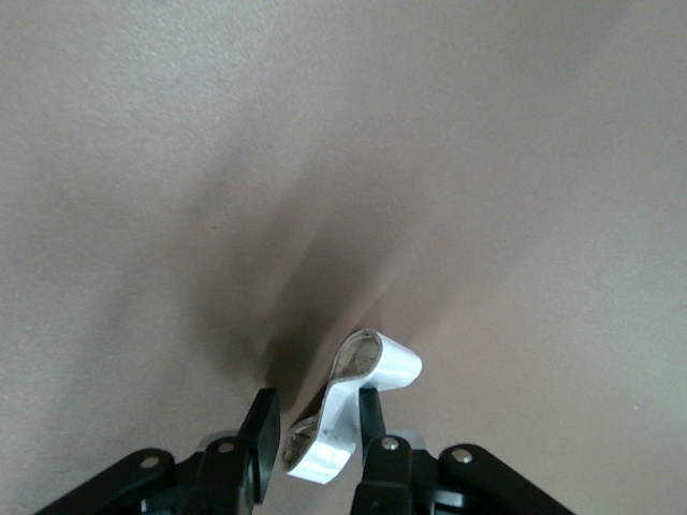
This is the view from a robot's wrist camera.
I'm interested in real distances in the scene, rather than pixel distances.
* **pixel (x=312, y=179) distance from pixel (x=317, y=166):** 0.4 cm
* **pixel (x=542, y=156) ↔ pixel (x=610, y=28) distance:** 5.2 cm
* **depth diff pixel (x=537, y=455) - pixel (x=317, y=166):** 6.7 cm
* **spatial distance pixel (x=364, y=223) to pixel (x=537, y=455):** 15.3 cm
* **pixel (x=610, y=28) z-depth:** 15.4 cm
* **closer to viewer pixel (x=542, y=156) vs pixel (x=312, y=179):** pixel (x=312, y=179)
